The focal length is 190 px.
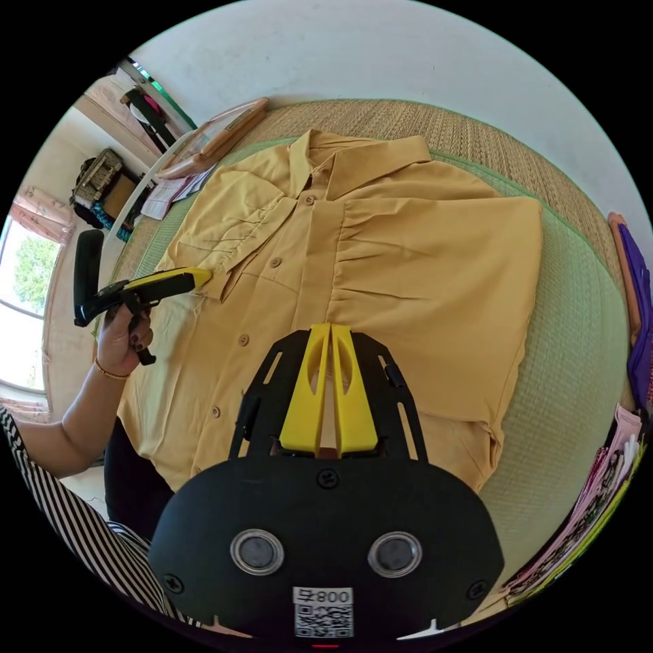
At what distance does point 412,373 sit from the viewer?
15.8 cm

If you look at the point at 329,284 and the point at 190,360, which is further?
the point at 190,360

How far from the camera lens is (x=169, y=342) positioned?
0.247 m

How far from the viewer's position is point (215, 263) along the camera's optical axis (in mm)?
239

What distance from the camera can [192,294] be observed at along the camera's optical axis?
0.808ft

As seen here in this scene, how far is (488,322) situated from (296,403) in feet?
0.637

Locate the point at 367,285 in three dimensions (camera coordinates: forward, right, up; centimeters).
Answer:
(18.0, 3.8, 4.5)

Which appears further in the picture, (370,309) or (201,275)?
(201,275)

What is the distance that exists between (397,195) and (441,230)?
0.064 meters

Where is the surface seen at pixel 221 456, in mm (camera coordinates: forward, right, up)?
(190, -137, -159)

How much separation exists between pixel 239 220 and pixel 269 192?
2.49 inches

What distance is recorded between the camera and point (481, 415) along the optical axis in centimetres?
13.4

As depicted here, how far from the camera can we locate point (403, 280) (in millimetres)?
174

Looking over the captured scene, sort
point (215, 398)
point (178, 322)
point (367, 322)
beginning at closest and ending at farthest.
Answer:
1. point (367, 322)
2. point (215, 398)
3. point (178, 322)

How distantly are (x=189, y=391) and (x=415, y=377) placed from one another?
0.285m

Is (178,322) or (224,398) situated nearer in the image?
(224,398)

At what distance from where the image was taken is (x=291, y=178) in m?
0.230

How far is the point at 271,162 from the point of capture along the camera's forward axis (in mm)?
244

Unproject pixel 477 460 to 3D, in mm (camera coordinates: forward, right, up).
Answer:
(122, 140, -121)

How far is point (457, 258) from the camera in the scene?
167 mm

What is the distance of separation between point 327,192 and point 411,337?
188 millimetres

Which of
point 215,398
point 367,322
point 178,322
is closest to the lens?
point 367,322

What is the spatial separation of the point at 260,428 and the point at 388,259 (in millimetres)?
179
